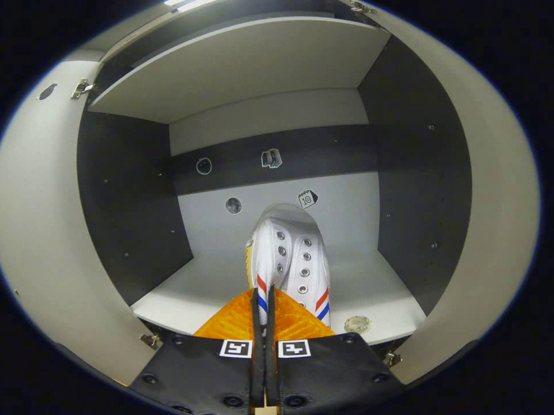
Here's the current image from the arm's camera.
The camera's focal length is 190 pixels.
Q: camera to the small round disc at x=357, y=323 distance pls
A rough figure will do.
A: roughly 0.18 metres
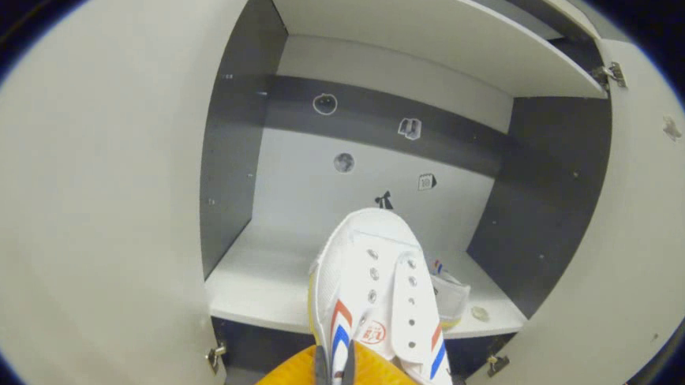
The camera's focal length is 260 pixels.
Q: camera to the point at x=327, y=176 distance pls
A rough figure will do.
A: roughly 0.28 metres
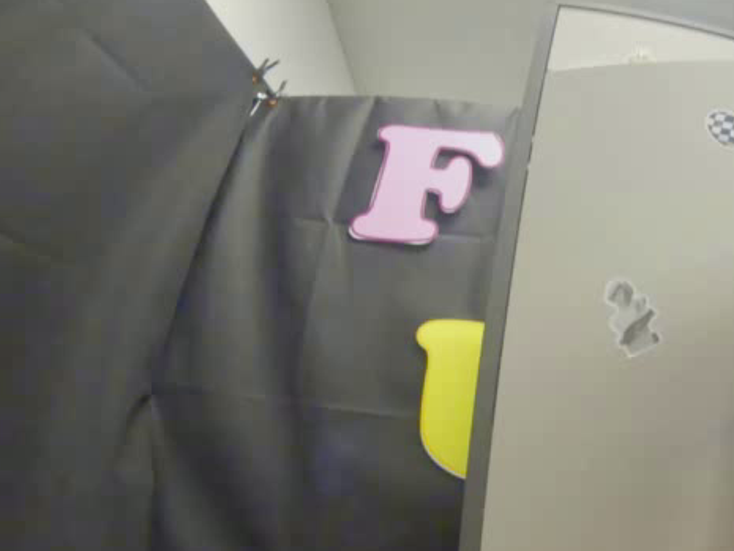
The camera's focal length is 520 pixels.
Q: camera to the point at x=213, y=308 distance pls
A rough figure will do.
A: roughly 0.83 metres
